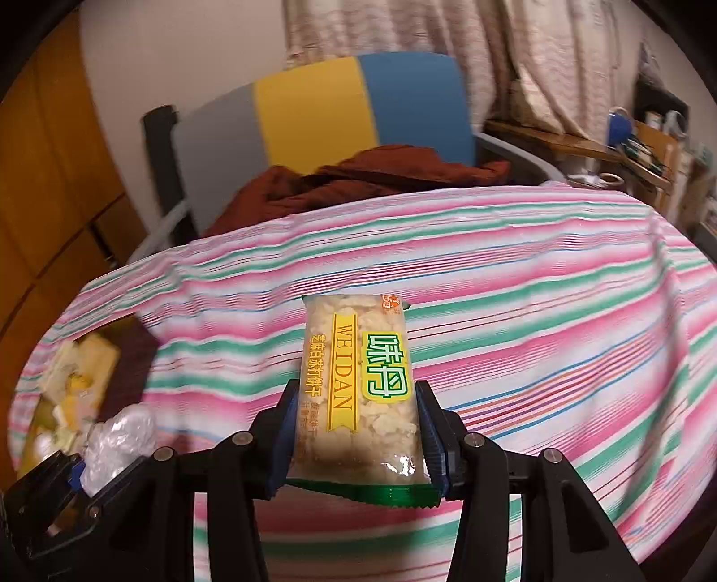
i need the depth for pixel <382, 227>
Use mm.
It's roughly 359 millimeters from the lens.
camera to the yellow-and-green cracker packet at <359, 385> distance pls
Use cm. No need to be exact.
11 centimeters from the camera.
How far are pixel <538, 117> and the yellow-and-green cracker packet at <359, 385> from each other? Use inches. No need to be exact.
About 49 inches apart.
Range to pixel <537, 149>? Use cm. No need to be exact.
Roughly 71 centimeters from the viewpoint.
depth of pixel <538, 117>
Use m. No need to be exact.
Maybe 0.70 meters.
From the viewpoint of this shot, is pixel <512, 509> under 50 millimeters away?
no
